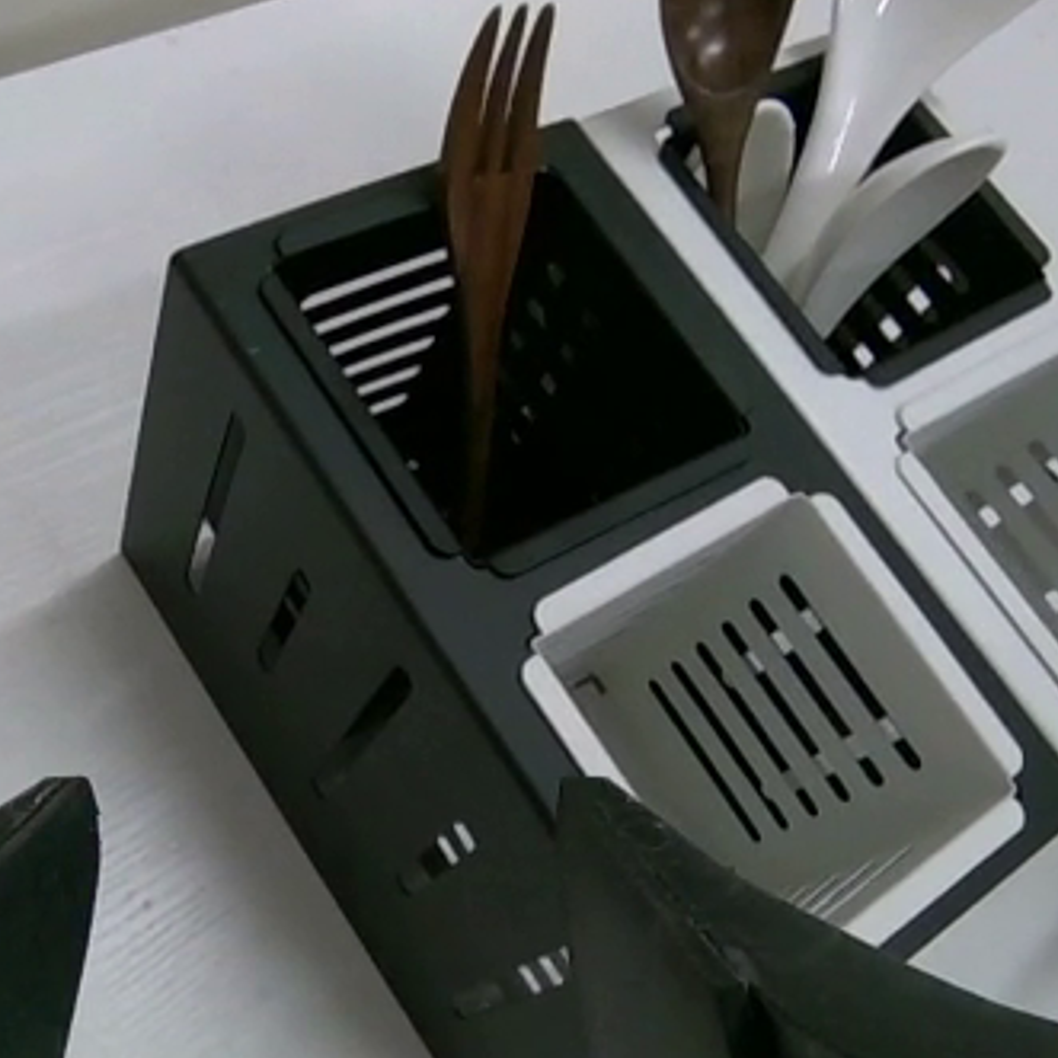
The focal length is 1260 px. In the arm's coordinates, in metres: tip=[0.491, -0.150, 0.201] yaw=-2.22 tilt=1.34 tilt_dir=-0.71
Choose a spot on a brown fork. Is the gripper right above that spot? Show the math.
Brown fork: pixel (497, 107)
Where the gripper would land: (164, 1044)
Error right in the image ≈ 0.042 m
Error up in the image ≈ 0.165 m
Image right, in the arm's axes = (cos(yaw), sin(yaw)) = (cos(-2.22), sin(-2.22)) = (-0.605, -0.797)
Image up, in the arm's axes = (-sin(yaw), cos(yaw)) = (0.797, -0.605)
Move = error right * image right + error up * image up = 0.042 * (-0.605, -0.797) + 0.165 * (0.797, -0.605) = (0.106, -0.133) m
Goal = tip + move = (0.491, -0.150) + (0.106, -0.133) = (0.597, -0.283) m
Length of the move = sqrt(0.106^2 + (-0.133)^2) = 0.170 m
Lined up (within 0.02 m)? 0.170 >= 0.02, so no
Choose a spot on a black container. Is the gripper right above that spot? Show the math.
Black container: pixel (353, 647)
Where the gripper would land: (164, 1044)
Error right in the image ≈ 0.024 m
Error up in the image ≈ 0.064 m
Image right, in the arm's axes = (cos(yaw), sin(yaw)) = (cos(-2.22), sin(-2.22)) = (-0.605, -0.797)
Image up, in the arm's axes = (-sin(yaw), cos(yaw)) = (0.797, -0.605)
Move = error right * image right + error up * image up = 0.024 * (-0.605, -0.797) + 0.064 * (0.797, -0.605) = (0.036, -0.058) m
Goal = tip + move = (0.491, -0.150) + (0.036, -0.058) = (0.527, -0.208) m
Length of the move = sqrt(0.036^2 + (-0.058)^2) = 0.068 m
Lined up (within 0.02 m)? 0.068 >= 0.02, so no
